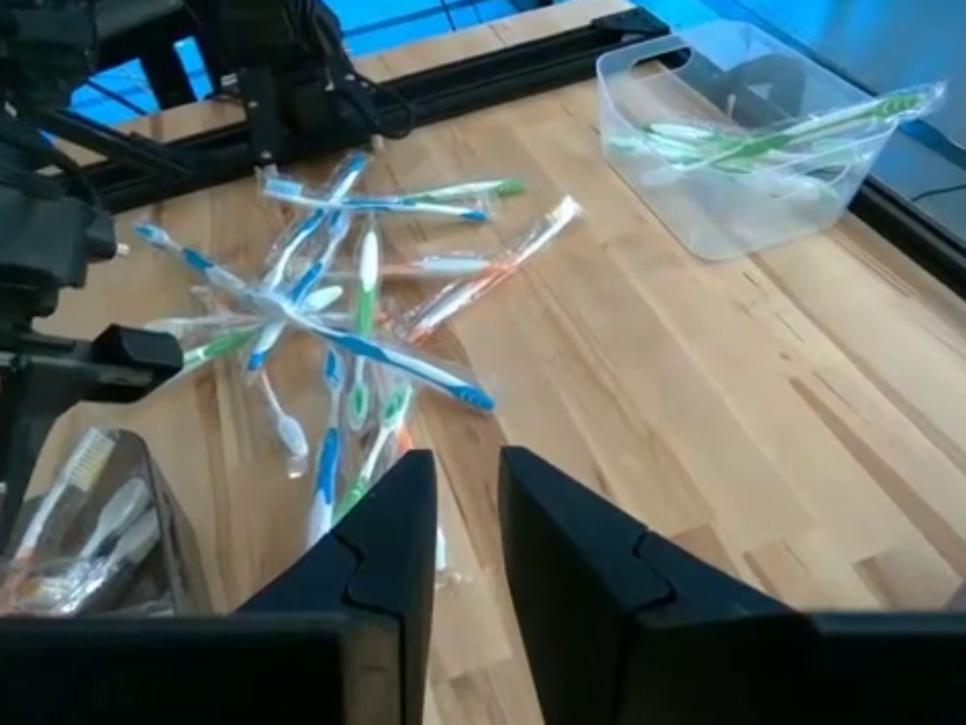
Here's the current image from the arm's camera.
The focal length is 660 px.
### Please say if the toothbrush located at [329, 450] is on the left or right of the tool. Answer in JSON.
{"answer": "left"}

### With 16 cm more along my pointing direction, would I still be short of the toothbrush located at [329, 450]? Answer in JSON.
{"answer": true}

